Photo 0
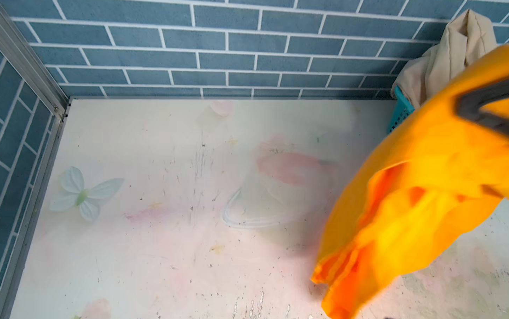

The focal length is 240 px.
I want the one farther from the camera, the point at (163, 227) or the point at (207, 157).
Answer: The point at (207, 157)
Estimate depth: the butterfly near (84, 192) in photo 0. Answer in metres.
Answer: 0.429m
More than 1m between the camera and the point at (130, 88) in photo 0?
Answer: Nope
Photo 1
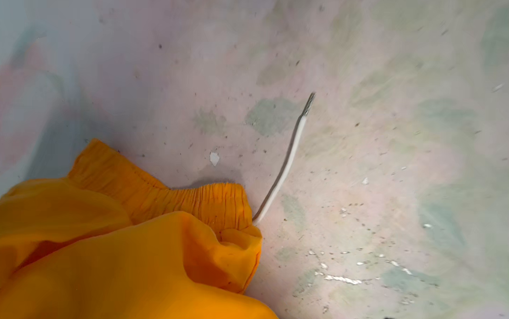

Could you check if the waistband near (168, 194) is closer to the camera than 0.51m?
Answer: Yep
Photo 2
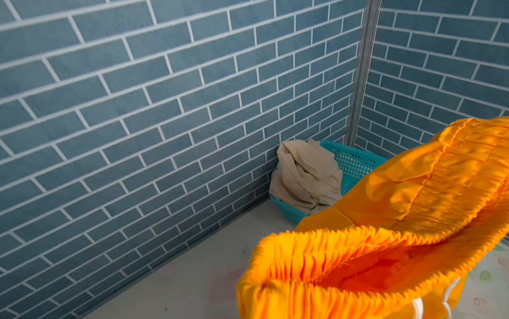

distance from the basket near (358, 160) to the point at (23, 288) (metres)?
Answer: 0.946m
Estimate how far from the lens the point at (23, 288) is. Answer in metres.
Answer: 0.503m
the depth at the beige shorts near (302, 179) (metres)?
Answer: 0.688m
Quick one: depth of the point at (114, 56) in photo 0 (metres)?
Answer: 0.486m
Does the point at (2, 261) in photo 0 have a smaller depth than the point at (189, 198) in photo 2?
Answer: Yep
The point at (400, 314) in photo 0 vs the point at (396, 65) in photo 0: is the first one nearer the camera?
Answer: Yep
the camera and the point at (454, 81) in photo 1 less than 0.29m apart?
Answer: Yep
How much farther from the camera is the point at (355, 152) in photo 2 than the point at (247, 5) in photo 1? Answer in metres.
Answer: 0.583m
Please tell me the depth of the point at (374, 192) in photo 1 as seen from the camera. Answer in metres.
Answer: 0.202m
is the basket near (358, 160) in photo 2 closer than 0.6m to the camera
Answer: Nope
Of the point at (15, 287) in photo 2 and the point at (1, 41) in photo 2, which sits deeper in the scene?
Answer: The point at (15, 287) in photo 2
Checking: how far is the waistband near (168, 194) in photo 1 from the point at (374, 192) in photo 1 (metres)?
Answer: 0.191m
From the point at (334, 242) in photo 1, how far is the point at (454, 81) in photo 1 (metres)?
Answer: 0.156m
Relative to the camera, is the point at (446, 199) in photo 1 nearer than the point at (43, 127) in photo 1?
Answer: Yep
